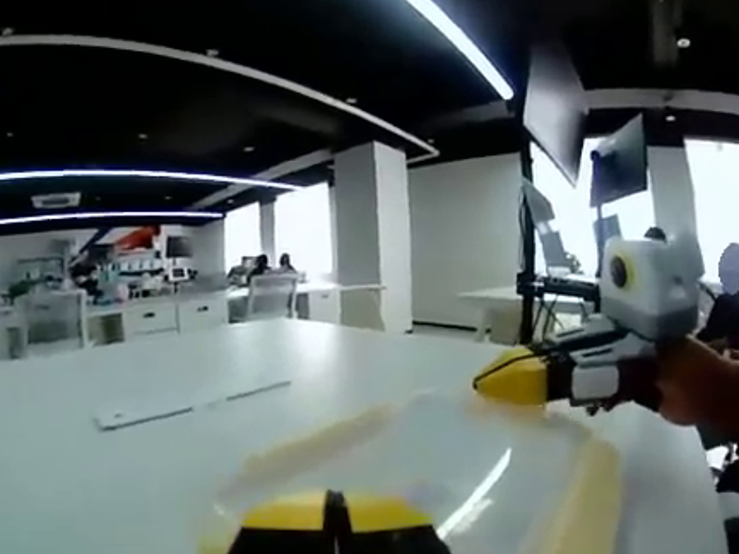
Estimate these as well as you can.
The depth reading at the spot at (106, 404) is 0.39 m.
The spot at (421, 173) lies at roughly 6.26 m from the camera.
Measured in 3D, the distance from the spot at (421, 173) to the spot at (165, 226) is 5.22 m.
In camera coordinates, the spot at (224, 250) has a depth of 7.06 m.
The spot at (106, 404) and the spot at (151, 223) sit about 7.52 m from each other.
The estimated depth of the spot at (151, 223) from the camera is 6.51 m.
